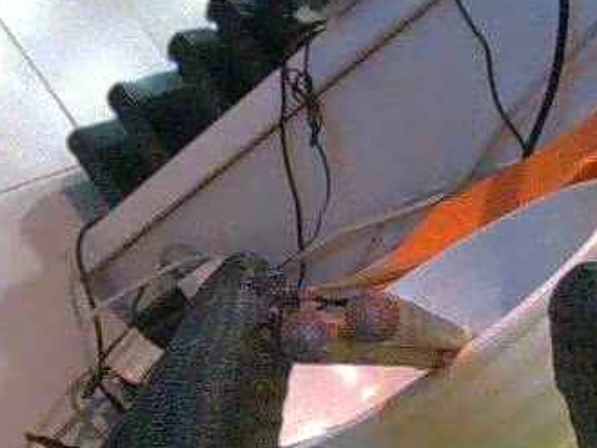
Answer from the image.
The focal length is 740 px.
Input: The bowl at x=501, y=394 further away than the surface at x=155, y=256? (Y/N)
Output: N.
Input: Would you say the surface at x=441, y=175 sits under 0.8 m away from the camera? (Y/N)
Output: Y.
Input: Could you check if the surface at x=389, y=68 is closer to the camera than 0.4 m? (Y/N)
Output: N.
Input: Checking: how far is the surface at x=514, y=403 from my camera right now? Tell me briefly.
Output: Looks like 0.184 m.
